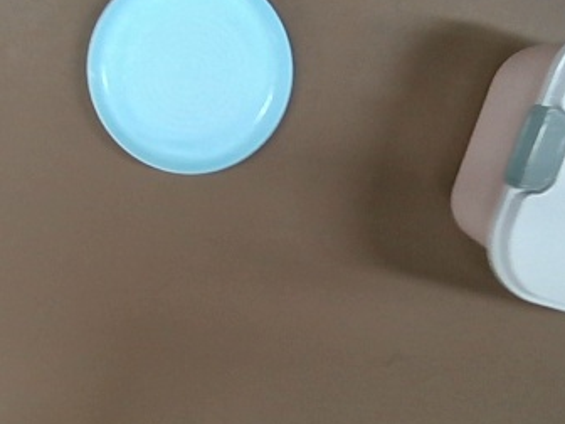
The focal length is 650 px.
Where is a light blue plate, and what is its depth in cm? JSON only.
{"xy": [190, 66], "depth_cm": 60.6}
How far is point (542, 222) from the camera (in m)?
0.517
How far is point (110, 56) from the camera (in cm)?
59.2
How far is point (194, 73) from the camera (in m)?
0.608
